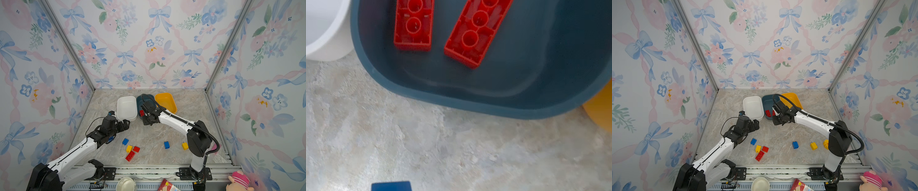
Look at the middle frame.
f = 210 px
Which is nearest the camera out of the point at <480, 107> and the point at <306, 153>?
point at <480, 107>
For the log: distance between the point at <358, 189> and the point at <480, 107> (millimetres)? Digits only.
148
Under 100 mm from the camera, the point at <539, 52>? Reply YES or NO.
NO
